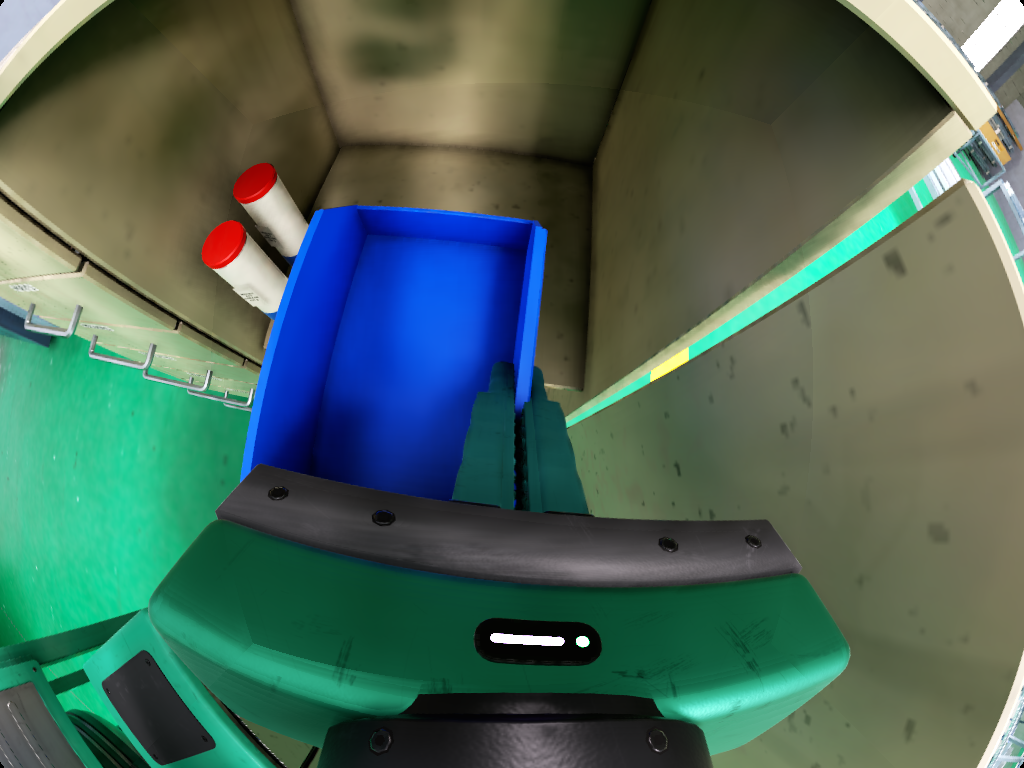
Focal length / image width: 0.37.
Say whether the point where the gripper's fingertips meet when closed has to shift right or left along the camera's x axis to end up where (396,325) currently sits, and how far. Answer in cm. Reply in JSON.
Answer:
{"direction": "left", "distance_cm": 7.4}

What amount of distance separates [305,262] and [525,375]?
12.5 centimetres

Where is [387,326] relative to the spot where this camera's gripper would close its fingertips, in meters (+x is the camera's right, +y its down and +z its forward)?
(-0.080, -0.036, 0.022)

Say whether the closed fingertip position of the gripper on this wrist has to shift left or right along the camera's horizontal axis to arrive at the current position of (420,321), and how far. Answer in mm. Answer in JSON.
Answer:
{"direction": "left", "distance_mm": 59}

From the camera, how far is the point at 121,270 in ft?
0.68

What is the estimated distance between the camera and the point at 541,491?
0.10 m

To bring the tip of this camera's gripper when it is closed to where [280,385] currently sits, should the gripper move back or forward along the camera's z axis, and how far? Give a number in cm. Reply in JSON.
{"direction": "back", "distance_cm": 4.4}

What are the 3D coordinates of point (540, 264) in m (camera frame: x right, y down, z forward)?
(0.013, -0.056, 0.174)

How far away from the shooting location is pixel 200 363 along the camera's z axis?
19.05 inches

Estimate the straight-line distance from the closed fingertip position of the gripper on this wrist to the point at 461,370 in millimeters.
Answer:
38

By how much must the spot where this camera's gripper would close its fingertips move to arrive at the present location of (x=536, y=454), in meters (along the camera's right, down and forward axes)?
(0.006, 0.022, -0.087)

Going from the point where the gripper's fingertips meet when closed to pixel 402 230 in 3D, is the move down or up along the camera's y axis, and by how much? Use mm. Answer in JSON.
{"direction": "up", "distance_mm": 104}

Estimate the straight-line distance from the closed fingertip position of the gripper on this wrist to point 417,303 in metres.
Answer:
0.09

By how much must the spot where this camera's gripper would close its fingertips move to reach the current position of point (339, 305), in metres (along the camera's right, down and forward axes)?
(-0.111, -0.050, 0.014)

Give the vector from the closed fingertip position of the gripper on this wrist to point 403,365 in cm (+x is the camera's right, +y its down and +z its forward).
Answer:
(-6.7, -1.1, 1.7)

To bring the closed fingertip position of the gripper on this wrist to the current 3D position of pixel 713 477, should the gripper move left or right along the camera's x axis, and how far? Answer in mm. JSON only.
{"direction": "right", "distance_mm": 120}

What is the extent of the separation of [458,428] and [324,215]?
143mm

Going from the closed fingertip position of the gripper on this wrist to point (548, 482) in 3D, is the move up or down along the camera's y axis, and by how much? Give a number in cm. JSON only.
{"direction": "down", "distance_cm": 2.8}

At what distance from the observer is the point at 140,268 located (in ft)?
0.76

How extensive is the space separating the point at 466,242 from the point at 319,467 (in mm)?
174
